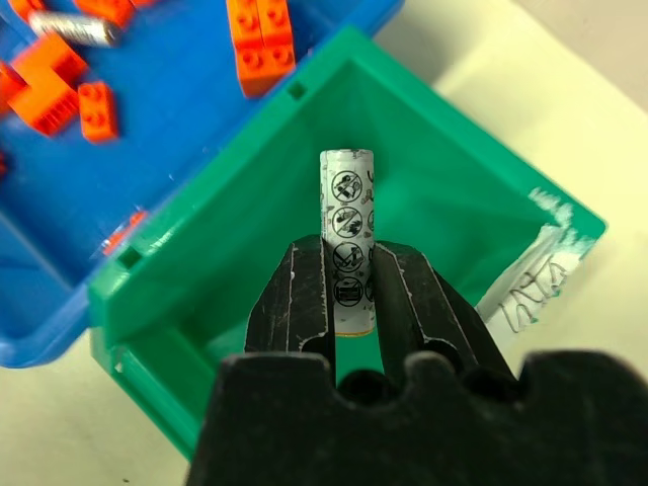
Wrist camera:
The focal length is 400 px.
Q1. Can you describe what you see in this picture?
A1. Black gripper fingers hold a white cylindrical battery with printed black symbols above a green bin, next to a blue bin holding orange toy bricks and another cylinder, on a pale surface.

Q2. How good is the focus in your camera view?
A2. The object in the gripper is fairly sharp, while the nearest part of the gripper is blurry.

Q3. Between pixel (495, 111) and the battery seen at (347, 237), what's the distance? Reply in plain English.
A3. It's about 15.9 cm.

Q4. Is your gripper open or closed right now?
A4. Closed around an object

